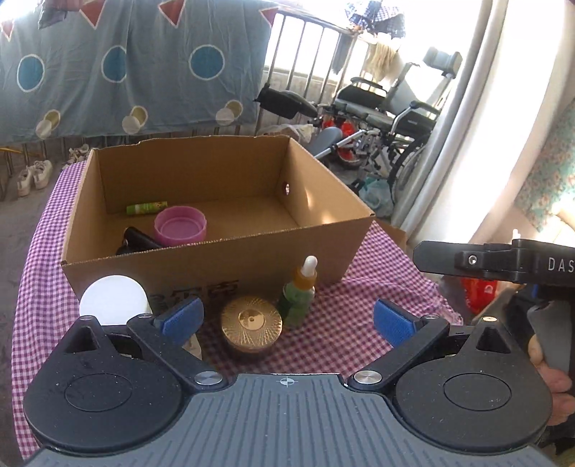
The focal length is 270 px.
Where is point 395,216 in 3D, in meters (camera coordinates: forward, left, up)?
(1.284, -0.540, 0.106)

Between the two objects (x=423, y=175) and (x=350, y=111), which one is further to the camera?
(x=350, y=111)

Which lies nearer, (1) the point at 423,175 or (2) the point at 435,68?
(1) the point at 423,175

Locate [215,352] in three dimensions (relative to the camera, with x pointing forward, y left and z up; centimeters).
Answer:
(23.4, 6.9, -10.9)

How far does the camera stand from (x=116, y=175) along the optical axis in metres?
0.302

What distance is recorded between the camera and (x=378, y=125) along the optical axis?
1131 millimetres

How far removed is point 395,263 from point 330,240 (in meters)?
0.191

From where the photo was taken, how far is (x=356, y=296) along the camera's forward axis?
33.2 cm

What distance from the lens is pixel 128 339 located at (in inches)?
3.04

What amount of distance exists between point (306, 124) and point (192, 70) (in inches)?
32.02

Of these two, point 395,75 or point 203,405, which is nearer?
point 203,405

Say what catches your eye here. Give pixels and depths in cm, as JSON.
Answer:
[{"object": "gold-lidded jar", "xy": [251, 321], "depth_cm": 22.4}, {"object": "black cylinder", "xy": [138, 239], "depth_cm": 28.3}, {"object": "pink lid", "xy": [179, 226], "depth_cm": 33.0}, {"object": "green tube", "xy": [146, 207], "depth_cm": 33.8}, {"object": "blue patterned sheet", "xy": [125, 68], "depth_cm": 99.2}, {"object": "open cardboard box", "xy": [323, 236], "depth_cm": 25.6}]

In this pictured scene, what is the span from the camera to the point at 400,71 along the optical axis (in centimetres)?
147.5

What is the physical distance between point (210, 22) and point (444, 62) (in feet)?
4.439

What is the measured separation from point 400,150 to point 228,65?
1038mm

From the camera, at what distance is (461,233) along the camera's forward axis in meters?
0.986

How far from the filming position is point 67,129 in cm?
100.5

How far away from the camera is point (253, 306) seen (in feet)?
0.775
